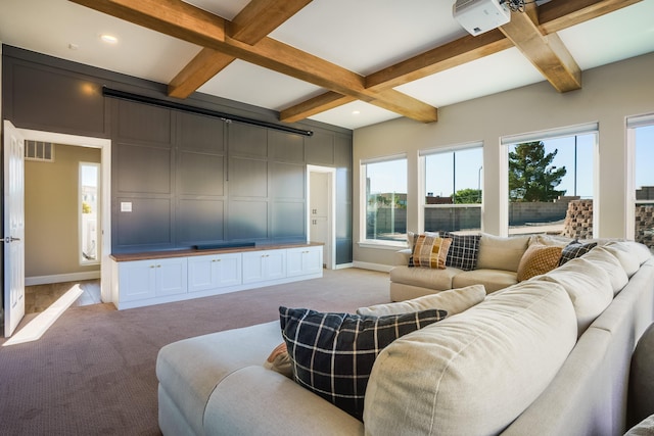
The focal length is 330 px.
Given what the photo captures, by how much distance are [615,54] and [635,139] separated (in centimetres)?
99

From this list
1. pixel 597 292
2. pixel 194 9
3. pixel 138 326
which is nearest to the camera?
pixel 597 292

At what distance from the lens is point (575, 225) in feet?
14.3

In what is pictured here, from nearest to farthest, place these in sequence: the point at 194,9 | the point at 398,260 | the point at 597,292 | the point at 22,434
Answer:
1. the point at 597,292
2. the point at 22,434
3. the point at 194,9
4. the point at 398,260

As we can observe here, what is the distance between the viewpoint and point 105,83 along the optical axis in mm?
4176

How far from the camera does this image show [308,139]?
6332 mm

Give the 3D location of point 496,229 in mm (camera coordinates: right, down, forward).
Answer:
(2505, 167, 4957)

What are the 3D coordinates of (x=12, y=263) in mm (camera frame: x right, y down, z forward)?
(-3028, 443, 3225)

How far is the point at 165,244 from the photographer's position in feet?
15.3

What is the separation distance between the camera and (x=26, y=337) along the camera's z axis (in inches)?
120

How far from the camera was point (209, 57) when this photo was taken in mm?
3533

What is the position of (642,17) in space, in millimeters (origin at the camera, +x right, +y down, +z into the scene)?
(2845, -1807, 3020)

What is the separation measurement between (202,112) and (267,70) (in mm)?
1362

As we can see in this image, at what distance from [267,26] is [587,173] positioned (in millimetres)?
4212

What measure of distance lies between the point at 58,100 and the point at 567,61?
18.8 feet

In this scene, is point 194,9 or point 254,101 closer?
point 194,9

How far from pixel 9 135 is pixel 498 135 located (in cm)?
577

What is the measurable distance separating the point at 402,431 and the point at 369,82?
13.7ft

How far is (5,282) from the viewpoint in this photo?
3.07 m

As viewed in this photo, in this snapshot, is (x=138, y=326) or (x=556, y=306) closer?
(x=556, y=306)

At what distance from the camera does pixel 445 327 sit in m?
0.77

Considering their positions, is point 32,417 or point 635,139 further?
point 635,139

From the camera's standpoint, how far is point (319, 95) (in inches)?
198
